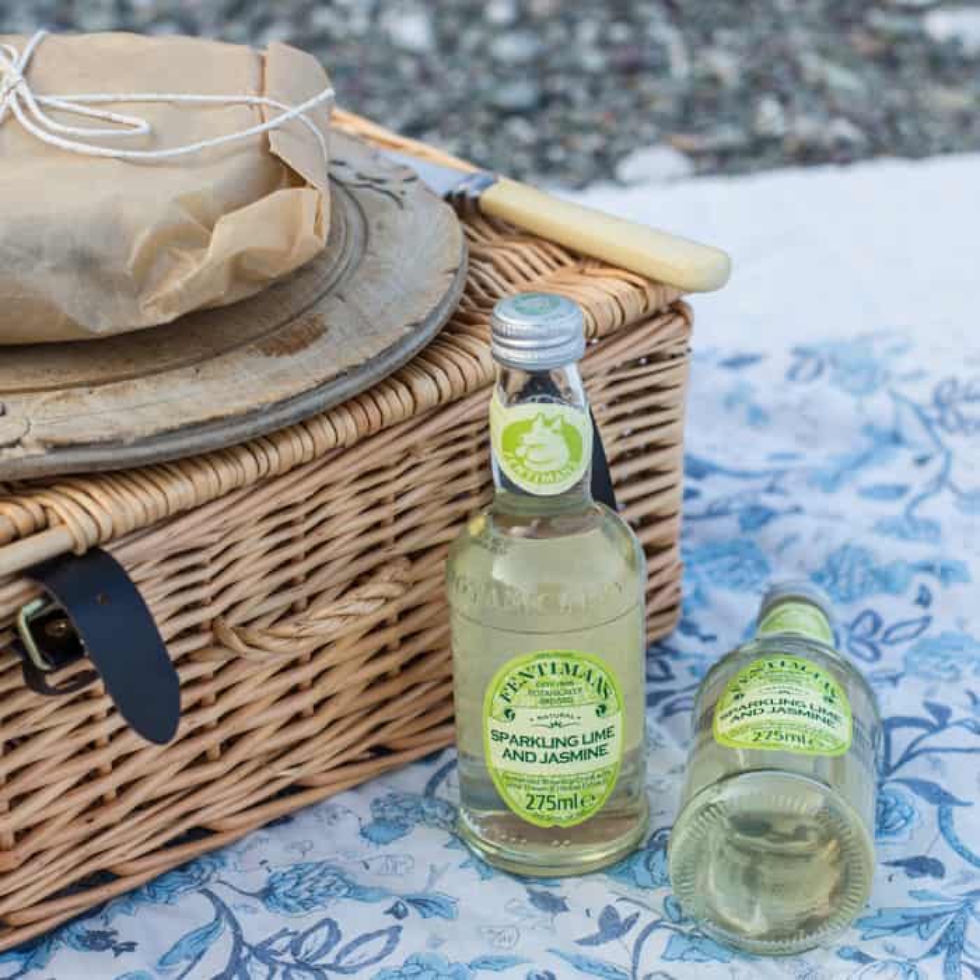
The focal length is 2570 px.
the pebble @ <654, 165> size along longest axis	5 cm
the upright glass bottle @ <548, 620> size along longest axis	18 cm
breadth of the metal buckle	2 cm
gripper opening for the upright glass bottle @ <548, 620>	6 cm
